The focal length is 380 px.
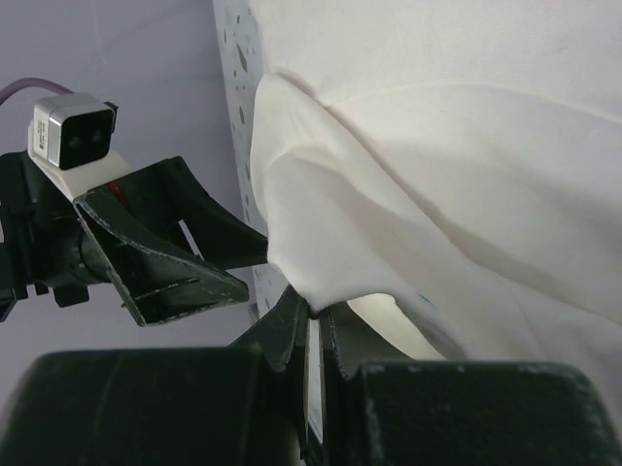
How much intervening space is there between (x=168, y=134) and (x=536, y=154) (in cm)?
43.1

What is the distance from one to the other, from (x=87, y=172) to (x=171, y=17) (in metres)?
0.236

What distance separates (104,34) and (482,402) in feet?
1.574

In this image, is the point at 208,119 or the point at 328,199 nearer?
the point at 328,199

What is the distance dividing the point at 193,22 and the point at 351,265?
1.342 ft

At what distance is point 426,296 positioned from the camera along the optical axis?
12.9cm

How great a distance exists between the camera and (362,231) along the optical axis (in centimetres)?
14.4

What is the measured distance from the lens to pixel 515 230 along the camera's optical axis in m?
0.122

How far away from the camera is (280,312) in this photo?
10.4 centimetres

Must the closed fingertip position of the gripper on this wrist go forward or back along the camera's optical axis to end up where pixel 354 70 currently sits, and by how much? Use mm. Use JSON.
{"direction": "forward", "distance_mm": 35}

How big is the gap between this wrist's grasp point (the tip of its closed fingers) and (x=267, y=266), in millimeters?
308

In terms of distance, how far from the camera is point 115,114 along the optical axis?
27.2cm

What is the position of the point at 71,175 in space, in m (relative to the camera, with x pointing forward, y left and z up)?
(0.256, 0.168, 0.043)

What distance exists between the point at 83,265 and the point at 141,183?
8.0cm

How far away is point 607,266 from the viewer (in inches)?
3.87

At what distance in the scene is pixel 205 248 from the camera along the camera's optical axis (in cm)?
31.3

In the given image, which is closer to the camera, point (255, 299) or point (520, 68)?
point (520, 68)

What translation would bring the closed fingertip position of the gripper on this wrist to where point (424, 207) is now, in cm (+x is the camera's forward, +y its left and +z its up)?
(1.2, -4.6, 3.1)

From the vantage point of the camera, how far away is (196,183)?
1.031 feet

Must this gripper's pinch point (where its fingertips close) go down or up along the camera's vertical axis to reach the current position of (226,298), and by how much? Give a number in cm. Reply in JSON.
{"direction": "down", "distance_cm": 2.1}

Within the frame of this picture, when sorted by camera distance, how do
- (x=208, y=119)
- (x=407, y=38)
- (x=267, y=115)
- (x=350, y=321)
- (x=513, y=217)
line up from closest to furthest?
(x=350, y=321), (x=513, y=217), (x=407, y=38), (x=267, y=115), (x=208, y=119)

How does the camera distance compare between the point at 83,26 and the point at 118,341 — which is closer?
the point at 83,26

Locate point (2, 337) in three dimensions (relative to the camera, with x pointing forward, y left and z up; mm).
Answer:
(465, 390, -121)

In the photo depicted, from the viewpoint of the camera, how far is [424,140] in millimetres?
151

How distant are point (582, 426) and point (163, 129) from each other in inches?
19.13

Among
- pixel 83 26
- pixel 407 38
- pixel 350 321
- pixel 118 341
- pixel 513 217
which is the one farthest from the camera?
pixel 118 341

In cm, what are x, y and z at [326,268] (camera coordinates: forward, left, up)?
(12.2, -0.2, -0.9)
